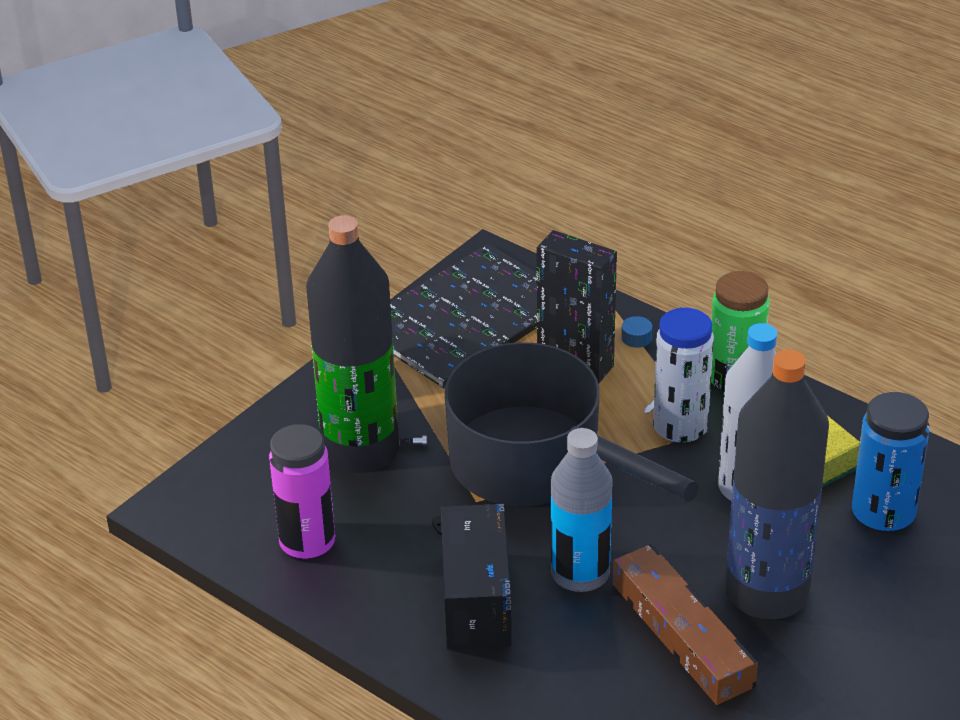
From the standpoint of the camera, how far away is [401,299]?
2.536m

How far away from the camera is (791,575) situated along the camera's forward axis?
209.6 centimetres

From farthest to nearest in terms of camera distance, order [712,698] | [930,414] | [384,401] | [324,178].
[324,178]
[930,414]
[384,401]
[712,698]

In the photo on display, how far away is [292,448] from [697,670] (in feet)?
1.535

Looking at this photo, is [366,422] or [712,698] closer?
[712,698]

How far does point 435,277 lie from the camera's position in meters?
2.568

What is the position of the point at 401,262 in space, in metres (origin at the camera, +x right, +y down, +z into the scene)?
(-0.157, -0.195, 4.148)

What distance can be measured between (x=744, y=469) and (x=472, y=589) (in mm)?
296

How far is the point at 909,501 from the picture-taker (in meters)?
2.200

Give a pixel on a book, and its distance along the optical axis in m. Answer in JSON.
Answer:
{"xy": [464, 312], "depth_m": 2.514}

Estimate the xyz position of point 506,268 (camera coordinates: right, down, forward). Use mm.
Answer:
(33, -114, 2579)

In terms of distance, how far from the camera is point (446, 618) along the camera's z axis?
81.92 inches

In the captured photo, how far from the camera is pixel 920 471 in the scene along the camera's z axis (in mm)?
2183

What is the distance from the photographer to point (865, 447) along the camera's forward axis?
7.125 feet

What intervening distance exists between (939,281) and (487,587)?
2.216 metres

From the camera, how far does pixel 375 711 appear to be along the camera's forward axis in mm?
3254

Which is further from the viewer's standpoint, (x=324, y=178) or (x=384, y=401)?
(x=324, y=178)

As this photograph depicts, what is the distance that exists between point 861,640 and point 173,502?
2.484 feet
